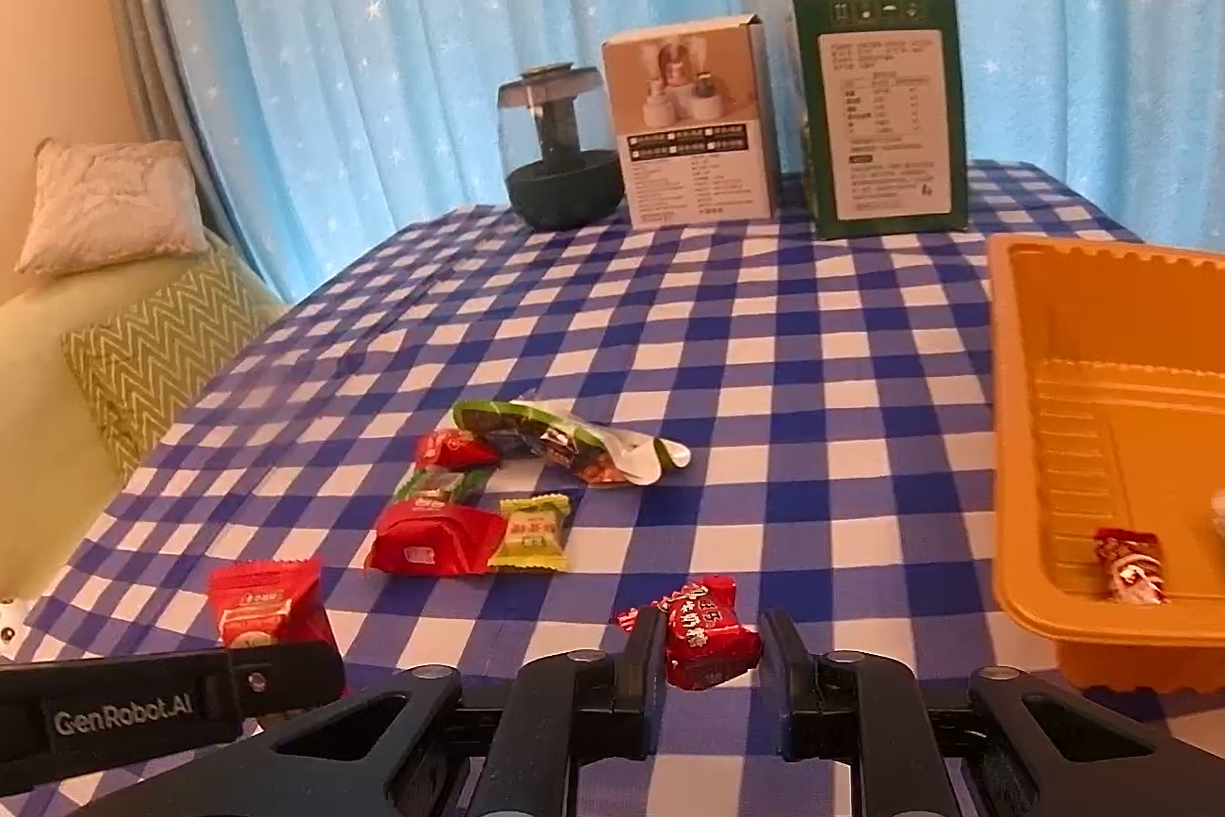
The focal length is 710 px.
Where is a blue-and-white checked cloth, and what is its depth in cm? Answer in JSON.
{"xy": [809, 390], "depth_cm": 36.8}
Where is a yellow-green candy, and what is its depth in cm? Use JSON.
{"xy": [533, 533], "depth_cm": 28.7}
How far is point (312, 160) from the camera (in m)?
1.115
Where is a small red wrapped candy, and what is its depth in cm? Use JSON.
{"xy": [710, 630], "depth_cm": 13.4}
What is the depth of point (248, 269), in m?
1.248
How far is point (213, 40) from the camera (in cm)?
96.4
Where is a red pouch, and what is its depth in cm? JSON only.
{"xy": [427, 546], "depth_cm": 28.3}
